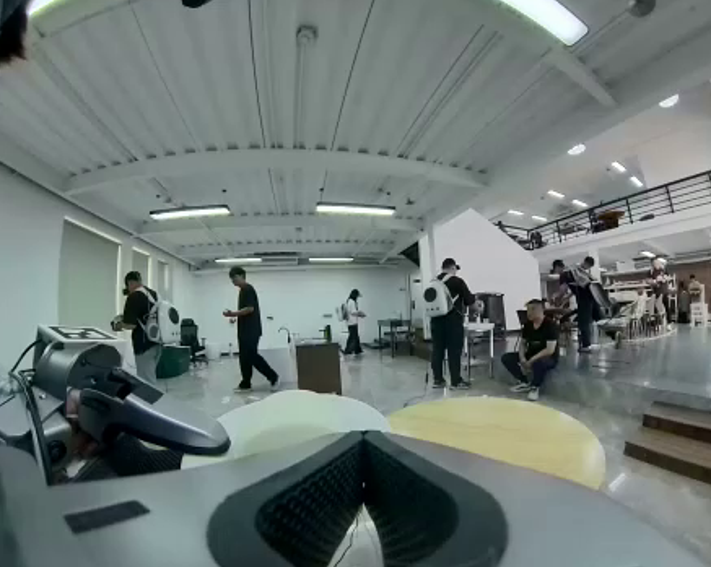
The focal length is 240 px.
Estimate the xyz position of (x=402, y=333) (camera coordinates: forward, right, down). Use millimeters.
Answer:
(5309, 1048, 1109)

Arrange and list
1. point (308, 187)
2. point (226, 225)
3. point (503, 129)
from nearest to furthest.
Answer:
point (503, 129), point (308, 187), point (226, 225)

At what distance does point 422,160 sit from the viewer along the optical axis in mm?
2813

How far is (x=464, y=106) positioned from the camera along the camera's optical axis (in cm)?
189.6

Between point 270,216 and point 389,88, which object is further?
point 270,216

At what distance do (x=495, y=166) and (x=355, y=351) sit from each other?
4.180 metres

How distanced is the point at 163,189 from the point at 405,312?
16.129ft

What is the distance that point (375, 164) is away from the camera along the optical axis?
2.693 metres

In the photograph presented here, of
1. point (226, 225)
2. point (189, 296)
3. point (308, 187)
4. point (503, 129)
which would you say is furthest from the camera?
point (189, 296)

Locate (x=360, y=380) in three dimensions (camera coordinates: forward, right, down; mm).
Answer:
(3416, 66, 1424)

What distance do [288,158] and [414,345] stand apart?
13.534 feet

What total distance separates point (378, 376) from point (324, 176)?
2973mm

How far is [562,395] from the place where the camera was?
1.868 m

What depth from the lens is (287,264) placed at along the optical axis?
532.8cm

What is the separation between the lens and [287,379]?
3.621m

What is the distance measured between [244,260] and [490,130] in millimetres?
4921

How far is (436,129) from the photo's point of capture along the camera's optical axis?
2.251m

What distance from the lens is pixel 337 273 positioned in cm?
537.4

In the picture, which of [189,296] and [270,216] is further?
[189,296]

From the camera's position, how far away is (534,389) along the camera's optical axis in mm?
2062

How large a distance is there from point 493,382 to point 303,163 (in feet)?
11.295

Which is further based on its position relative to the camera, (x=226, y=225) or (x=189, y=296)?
(x=189, y=296)

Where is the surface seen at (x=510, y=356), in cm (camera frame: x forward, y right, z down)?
(241.0, 174.8, 79.2)
